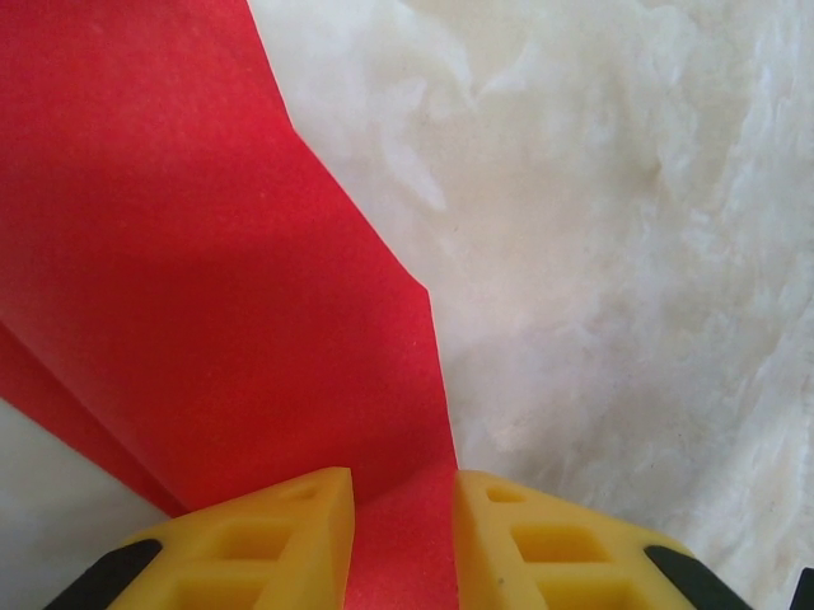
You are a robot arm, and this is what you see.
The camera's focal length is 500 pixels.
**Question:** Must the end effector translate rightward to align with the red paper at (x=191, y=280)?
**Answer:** No

